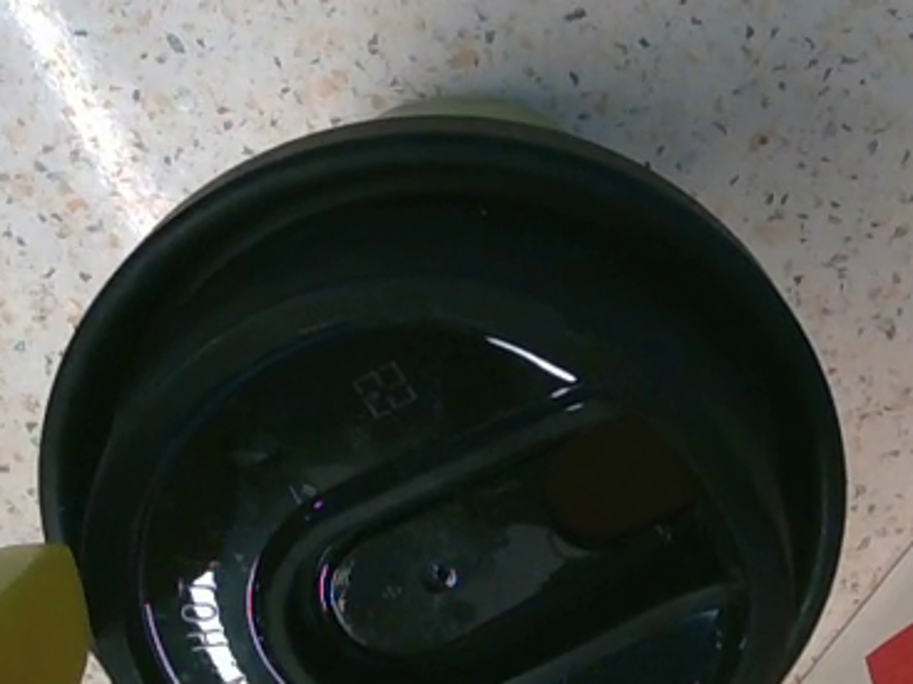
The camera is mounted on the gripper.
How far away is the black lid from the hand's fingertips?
around 0.6 inches

